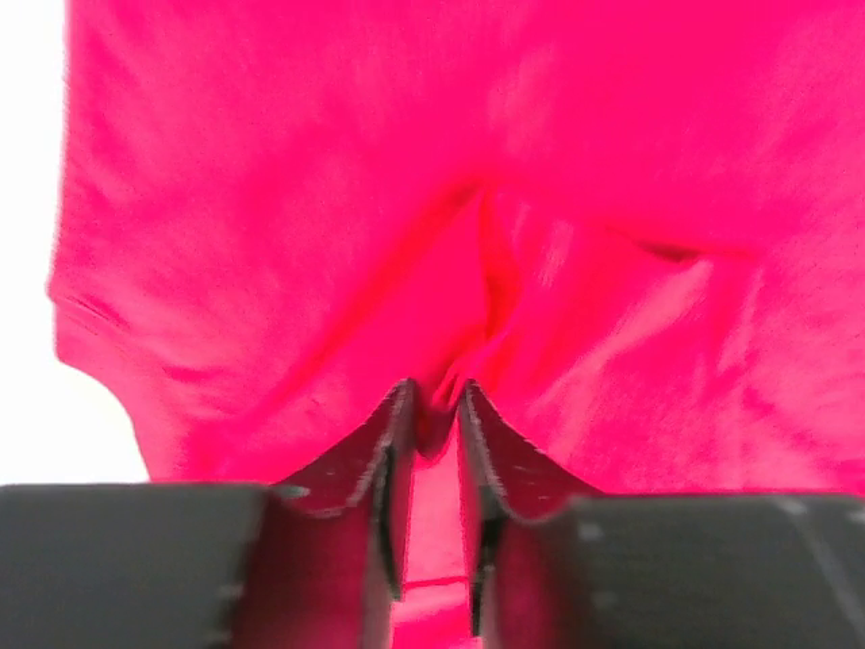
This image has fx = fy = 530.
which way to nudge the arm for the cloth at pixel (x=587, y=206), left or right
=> Right.
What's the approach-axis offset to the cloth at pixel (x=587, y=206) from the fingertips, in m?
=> 0.055m.
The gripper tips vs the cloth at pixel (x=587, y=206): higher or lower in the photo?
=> Lower.
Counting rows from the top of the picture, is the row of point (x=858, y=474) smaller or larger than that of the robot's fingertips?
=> Larger.
